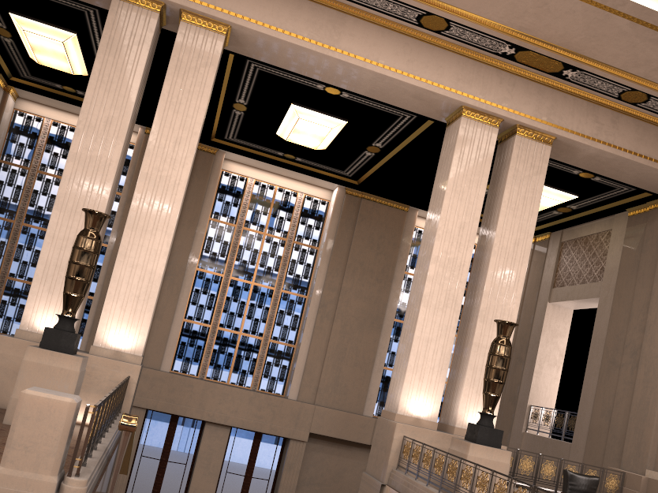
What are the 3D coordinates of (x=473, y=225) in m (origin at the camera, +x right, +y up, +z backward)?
(2.43, 0.35, -11.69)

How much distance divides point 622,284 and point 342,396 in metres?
7.29

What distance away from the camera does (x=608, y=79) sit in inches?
460

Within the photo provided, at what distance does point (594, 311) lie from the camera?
20306 millimetres

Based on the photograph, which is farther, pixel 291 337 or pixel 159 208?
pixel 291 337

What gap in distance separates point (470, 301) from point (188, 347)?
328 inches

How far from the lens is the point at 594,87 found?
1204 cm

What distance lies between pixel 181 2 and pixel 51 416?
7.69m

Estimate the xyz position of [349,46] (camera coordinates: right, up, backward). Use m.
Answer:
(0.34, 3.19, -11.42)

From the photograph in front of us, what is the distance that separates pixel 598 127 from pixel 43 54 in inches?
417

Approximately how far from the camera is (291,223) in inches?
729

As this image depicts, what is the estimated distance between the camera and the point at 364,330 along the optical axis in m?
17.9

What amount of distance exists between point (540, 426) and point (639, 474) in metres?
4.08

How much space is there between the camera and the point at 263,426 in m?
16.7

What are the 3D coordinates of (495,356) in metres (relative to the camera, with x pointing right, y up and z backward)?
(2.44, -1.60, -9.99)

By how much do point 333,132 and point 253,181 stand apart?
4379mm

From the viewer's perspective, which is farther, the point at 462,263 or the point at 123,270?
the point at 462,263

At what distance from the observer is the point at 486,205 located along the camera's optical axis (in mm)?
12493

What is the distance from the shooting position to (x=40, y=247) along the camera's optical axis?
56.0ft

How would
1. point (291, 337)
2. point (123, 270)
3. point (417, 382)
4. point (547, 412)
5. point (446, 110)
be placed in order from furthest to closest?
point (291, 337)
point (547, 412)
point (446, 110)
point (417, 382)
point (123, 270)

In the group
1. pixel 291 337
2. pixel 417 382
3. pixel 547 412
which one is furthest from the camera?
pixel 291 337

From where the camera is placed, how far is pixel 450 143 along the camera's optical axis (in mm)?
12084
